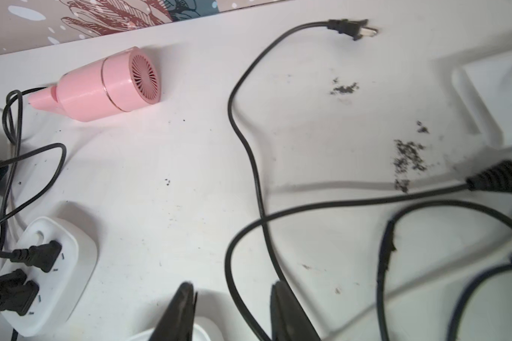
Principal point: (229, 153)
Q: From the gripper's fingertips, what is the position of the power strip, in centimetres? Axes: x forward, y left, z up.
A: (16.2, 17.3, -7.6)
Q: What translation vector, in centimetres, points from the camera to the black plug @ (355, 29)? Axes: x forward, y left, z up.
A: (28.4, -13.9, 12.7)
